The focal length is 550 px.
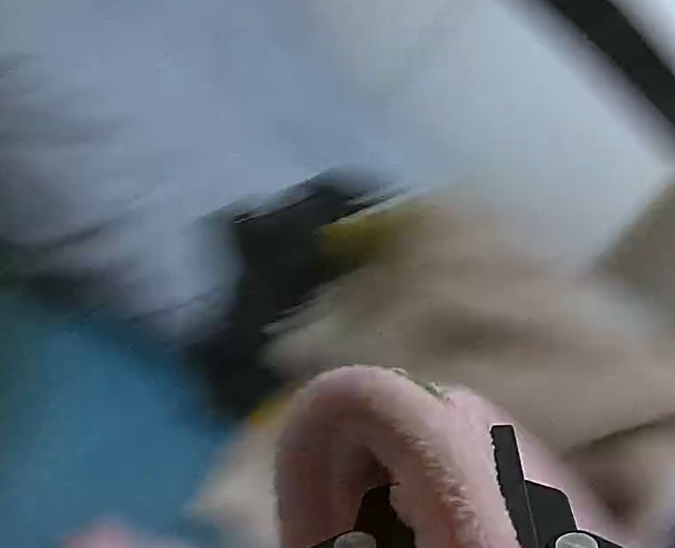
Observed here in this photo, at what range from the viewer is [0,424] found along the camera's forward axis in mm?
223

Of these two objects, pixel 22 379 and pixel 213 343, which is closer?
pixel 22 379

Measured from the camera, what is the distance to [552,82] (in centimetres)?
152.9

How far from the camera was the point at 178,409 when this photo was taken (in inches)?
11.82

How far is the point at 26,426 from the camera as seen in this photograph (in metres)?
0.23

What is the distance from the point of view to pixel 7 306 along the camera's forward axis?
272mm

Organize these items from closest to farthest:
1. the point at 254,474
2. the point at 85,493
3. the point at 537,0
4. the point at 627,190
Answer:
the point at 85,493 → the point at 254,474 → the point at 537,0 → the point at 627,190

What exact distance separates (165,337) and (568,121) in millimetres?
1628

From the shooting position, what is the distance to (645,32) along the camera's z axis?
141.7 centimetres

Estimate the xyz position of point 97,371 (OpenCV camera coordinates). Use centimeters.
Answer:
(-13.8, 5.2, 28.4)

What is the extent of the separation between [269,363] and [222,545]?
4.44 inches

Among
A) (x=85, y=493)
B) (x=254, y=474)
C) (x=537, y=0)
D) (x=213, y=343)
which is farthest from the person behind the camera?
(x=537, y=0)

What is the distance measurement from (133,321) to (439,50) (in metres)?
1.41

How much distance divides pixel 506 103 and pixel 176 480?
157.3 cm

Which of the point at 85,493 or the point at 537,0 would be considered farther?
the point at 537,0

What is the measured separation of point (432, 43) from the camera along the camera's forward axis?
1467 millimetres

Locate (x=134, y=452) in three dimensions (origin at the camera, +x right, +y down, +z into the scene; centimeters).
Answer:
(-11.0, 9.0, 26.2)

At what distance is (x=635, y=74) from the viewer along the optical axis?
149.8 centimetres

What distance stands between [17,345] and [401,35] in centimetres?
143.4

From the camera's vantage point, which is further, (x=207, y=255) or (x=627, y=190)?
(x=627, y=190)

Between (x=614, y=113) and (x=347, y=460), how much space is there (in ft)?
5.99

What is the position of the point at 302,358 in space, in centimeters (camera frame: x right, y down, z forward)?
(-2.1, 4.9, 31.6)

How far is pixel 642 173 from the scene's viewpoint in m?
1.72
